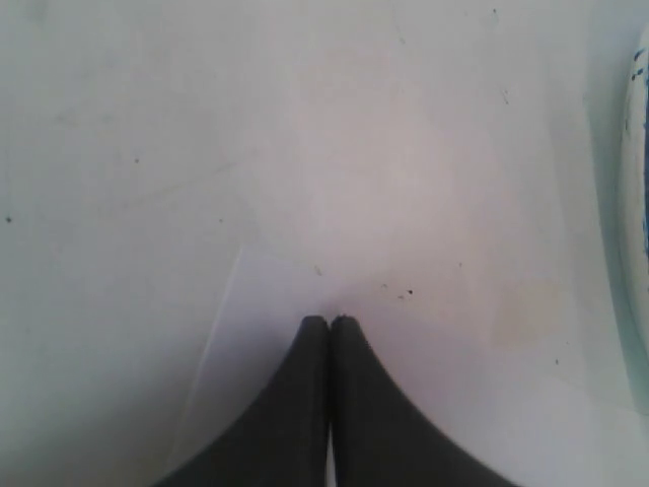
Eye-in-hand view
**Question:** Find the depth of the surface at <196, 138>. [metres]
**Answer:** around 0.115 metres

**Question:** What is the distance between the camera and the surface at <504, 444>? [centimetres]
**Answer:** around 17.1 centimetres

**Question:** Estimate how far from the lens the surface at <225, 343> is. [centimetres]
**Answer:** around 11.3 centimetres

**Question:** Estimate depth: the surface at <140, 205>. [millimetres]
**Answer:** around 106 millimetres

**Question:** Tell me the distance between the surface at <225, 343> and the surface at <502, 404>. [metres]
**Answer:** around 0.109 metres

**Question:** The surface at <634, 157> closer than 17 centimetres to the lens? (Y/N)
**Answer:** N

